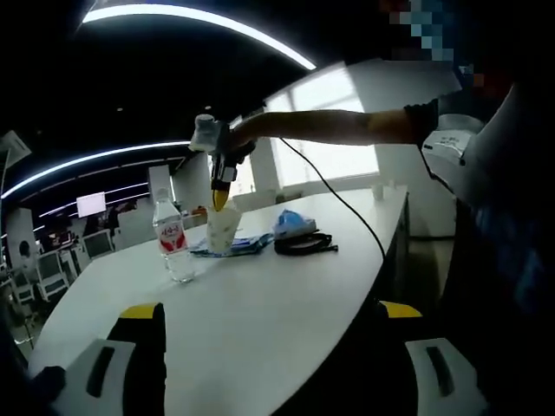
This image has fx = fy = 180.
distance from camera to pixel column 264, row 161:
137 in
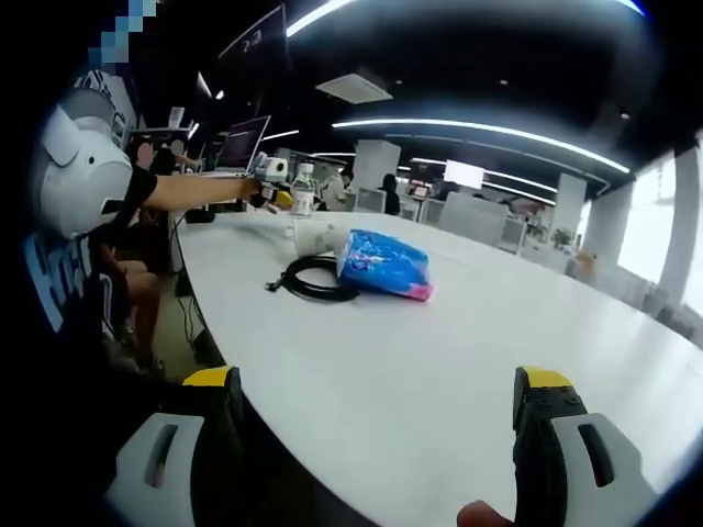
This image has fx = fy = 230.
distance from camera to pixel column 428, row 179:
167 in
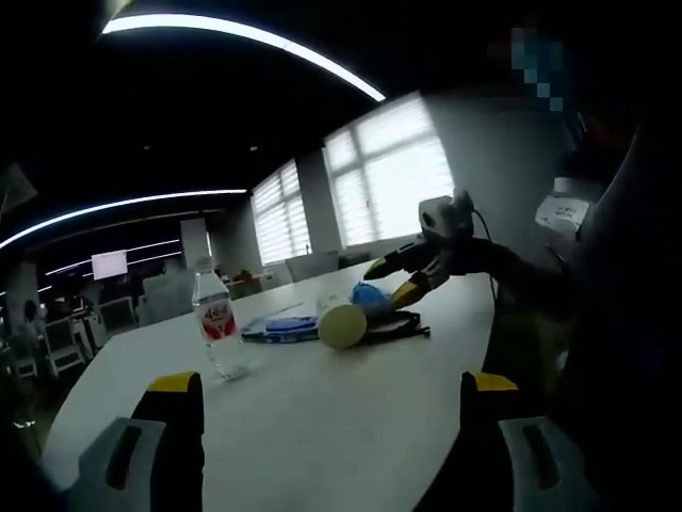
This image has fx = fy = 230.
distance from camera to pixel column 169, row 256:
196 in
